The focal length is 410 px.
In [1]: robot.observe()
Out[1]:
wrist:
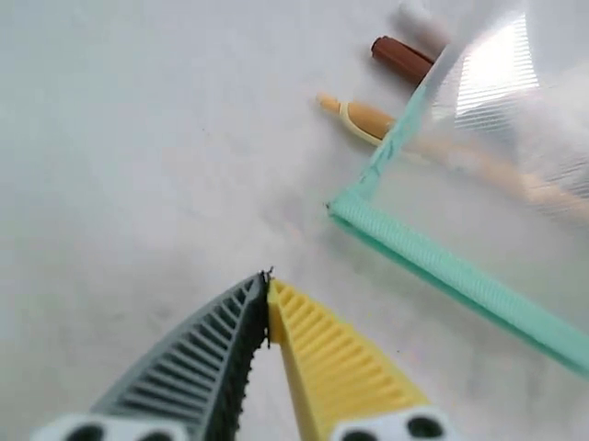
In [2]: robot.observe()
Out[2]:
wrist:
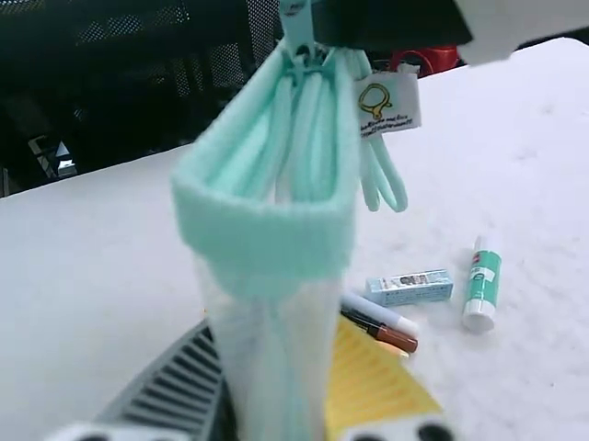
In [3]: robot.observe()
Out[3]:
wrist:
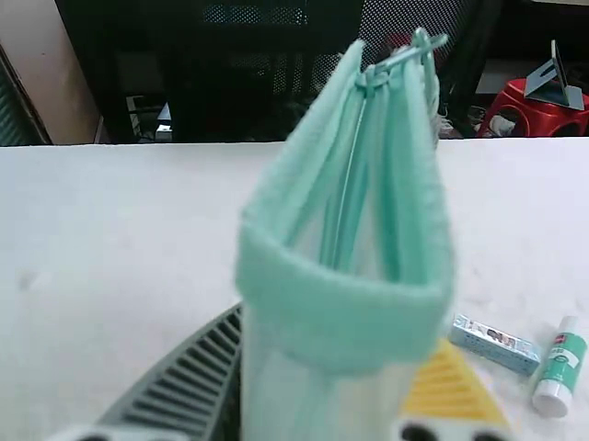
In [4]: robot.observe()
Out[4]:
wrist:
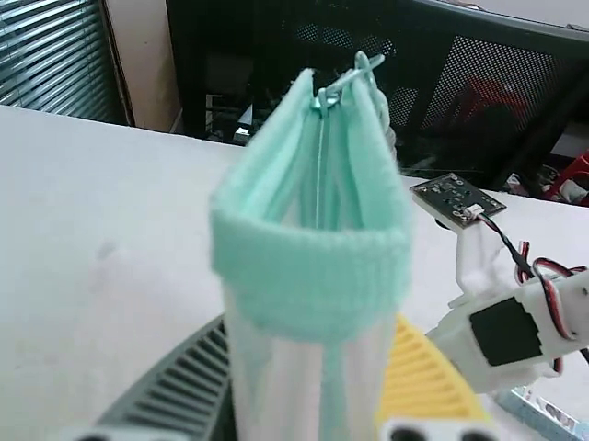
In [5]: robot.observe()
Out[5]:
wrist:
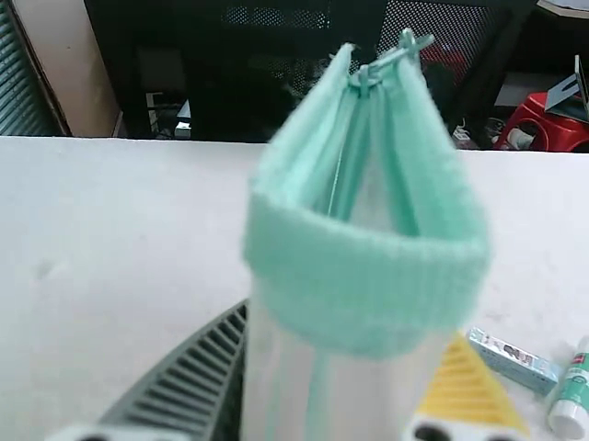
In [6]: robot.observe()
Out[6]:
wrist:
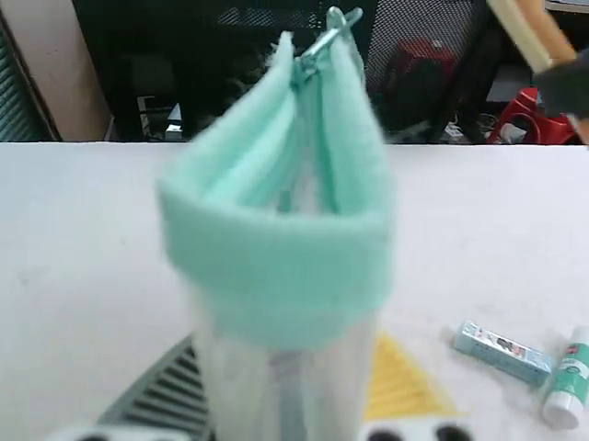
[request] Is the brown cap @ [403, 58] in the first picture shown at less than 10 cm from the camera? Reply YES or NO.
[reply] NO
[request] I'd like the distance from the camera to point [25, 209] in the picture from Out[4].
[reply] 34.7 cm
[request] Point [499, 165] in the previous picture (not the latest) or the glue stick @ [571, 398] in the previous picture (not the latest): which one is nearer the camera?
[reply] the glue stick @ [571, 398] in the previous picture (not the latest)
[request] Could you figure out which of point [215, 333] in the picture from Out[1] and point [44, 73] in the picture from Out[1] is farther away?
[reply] point [44, 73] in the picture from Out[1]
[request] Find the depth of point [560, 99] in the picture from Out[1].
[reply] 18.9 cm
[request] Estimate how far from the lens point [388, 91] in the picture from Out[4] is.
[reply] 57.2 cm
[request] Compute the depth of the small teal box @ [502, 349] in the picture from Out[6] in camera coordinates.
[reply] 26.9 cm
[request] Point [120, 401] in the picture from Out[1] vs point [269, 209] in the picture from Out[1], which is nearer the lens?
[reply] point [120, 401] in the picture from Out[1]
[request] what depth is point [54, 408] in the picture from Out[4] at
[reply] 23.3 cm
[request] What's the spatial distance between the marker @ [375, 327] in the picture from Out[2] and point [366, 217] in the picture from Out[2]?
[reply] 11.5 cm
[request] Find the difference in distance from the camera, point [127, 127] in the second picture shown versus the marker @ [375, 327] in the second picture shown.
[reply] 33.3 cm
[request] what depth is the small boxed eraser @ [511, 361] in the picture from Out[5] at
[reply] 27.0 cm
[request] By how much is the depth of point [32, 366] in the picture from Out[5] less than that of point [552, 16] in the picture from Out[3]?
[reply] 127.2 cm
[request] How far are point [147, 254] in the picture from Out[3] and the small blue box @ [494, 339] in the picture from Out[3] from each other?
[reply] 26.3 cm
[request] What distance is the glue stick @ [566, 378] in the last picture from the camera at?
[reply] 25.5 cm
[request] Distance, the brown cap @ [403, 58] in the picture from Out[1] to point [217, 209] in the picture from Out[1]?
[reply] 11.0 cm
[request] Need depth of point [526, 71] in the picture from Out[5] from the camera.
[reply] 166.0 cm
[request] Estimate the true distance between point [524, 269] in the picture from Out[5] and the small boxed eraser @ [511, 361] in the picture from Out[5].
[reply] 11.7 cm
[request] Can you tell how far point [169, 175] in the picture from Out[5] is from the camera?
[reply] 41.3 cm
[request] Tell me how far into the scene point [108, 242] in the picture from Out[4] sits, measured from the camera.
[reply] 33.5 cm
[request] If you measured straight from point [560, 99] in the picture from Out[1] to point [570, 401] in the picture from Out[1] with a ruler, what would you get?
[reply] 12.9 cm
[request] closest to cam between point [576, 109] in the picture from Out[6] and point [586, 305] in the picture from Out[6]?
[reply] point [576, 109] in the picture from Out[6]
